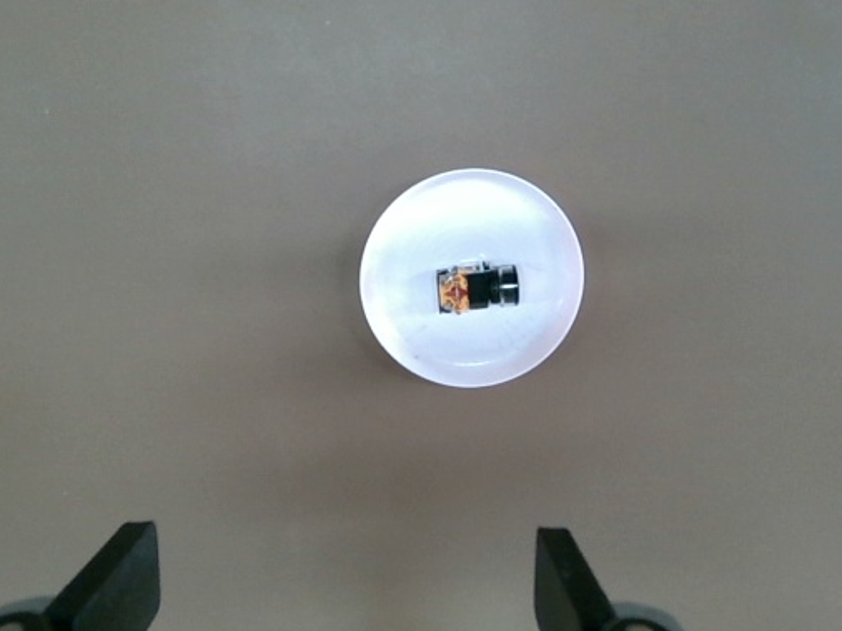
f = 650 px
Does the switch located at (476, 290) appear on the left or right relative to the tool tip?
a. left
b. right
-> b.
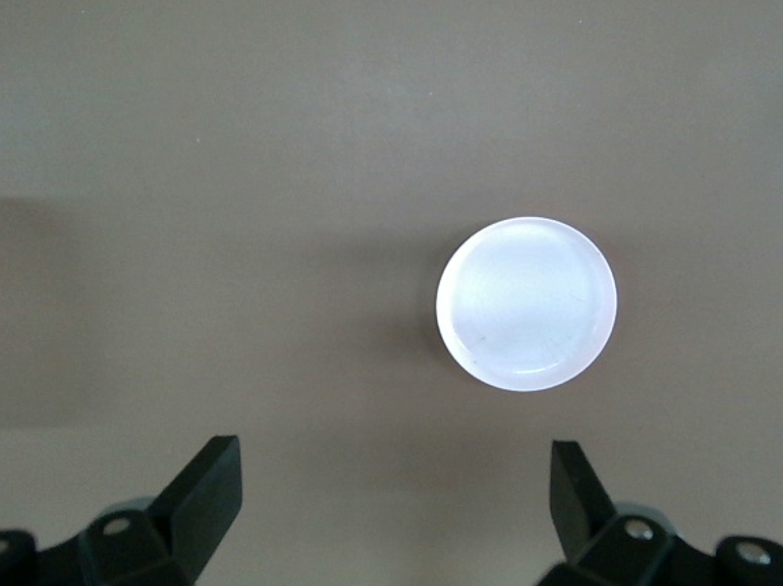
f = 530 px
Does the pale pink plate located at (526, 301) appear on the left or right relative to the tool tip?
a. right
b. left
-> a.
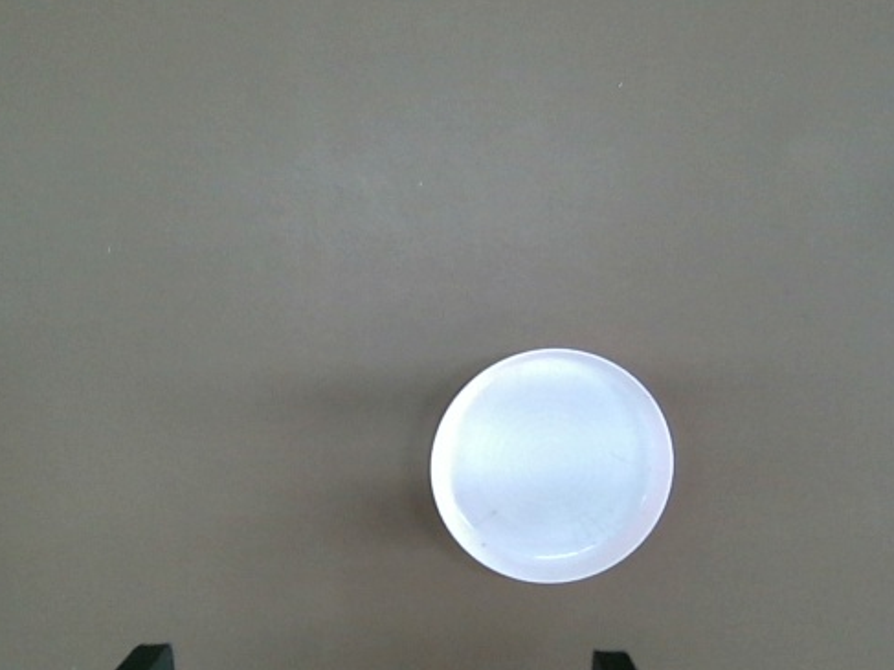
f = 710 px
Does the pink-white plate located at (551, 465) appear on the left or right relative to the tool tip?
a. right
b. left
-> a.
